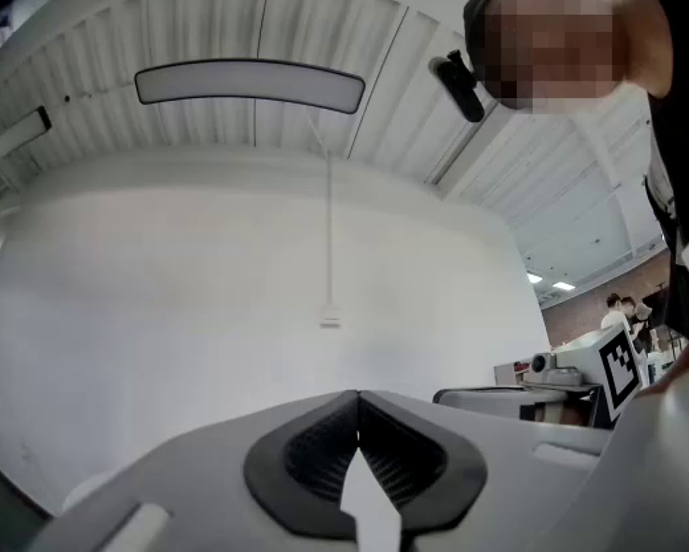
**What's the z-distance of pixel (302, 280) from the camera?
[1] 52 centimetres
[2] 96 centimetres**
2

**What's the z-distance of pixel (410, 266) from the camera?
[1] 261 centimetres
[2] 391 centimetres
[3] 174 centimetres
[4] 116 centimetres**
4

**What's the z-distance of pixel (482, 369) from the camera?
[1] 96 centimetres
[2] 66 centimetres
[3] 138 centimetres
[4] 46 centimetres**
1

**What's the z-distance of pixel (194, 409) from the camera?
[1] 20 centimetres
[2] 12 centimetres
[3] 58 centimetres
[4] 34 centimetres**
3

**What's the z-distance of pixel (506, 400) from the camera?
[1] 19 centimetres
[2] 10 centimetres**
2

